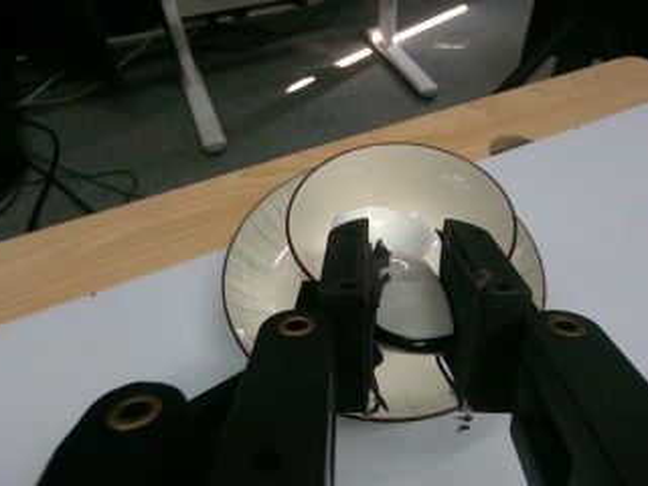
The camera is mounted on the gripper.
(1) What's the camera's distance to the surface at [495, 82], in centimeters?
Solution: 155.2 centimeters.
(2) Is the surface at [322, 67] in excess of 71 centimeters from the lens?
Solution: Yes.
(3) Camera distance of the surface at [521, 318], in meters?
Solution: 0.075 meters.
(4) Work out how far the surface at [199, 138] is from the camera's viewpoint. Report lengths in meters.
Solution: 1.452 meters.
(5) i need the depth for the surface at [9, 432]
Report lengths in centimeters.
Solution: 24.0 centimeters.
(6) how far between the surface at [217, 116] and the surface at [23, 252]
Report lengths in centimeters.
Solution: 126.3 centimeters.
